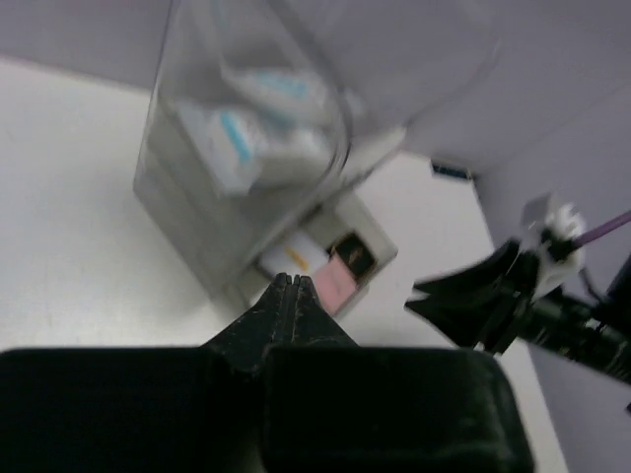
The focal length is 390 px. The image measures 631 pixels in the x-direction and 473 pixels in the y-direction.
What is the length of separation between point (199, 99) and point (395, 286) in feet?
1.346

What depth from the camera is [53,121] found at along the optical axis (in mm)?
440

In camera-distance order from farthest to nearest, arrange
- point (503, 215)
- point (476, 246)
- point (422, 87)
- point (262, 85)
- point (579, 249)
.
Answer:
point (503, 215) > point (476, 246) > point (422, 87) > point (579, 249) > point (262, 85)

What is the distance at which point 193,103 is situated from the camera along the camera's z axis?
288 mm

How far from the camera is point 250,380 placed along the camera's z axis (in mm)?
47

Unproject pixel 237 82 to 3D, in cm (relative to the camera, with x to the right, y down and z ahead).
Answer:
(-4.6, -10.2, 24.8)

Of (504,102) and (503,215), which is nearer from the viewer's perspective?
(504,102)

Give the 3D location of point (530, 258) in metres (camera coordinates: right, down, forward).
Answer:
(0.183, 0.015, 0.315)

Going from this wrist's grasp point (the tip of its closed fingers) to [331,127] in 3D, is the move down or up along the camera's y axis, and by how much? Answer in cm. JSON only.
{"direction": "up", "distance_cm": 8.1}

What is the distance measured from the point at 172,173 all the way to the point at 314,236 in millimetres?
238

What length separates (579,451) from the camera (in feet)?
2.105

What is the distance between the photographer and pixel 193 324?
0.428 meters

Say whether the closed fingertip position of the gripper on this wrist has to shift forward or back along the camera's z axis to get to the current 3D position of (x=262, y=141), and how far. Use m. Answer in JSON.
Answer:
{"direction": "forward", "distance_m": 0.108}

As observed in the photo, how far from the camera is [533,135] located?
0.749 m

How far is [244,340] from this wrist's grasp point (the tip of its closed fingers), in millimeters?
67

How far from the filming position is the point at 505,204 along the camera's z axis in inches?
31.57

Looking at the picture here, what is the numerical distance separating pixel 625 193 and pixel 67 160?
0.807 m

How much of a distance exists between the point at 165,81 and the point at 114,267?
8.42 inches

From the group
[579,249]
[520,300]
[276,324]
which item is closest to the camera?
[276,324]

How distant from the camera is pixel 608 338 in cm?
31.0

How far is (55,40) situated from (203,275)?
12.85 inches

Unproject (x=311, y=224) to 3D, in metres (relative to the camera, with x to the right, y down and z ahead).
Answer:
(0.004, -0.023, 0.556)

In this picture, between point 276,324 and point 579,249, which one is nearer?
point 276,324

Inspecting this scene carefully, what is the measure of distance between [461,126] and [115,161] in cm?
57.5

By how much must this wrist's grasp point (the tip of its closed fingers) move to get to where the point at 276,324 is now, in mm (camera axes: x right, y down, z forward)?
(-2, 4, -56)

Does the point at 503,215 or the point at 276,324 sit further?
the point at 503,215

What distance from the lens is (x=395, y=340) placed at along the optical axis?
0.548m
